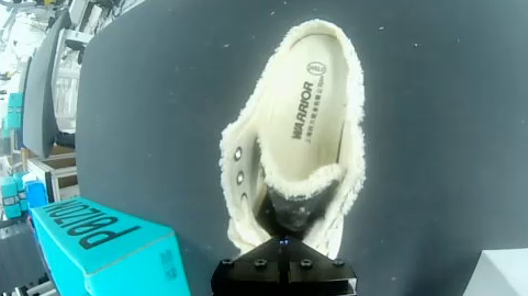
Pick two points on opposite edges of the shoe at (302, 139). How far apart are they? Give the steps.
Actual size ~ 8.3 cm
Endpoints: (222, 139), (362, 139)
Apparent size = 362 - 222 = 140 px
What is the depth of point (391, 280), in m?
0.208
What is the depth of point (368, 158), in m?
0.209
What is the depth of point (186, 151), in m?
0.276
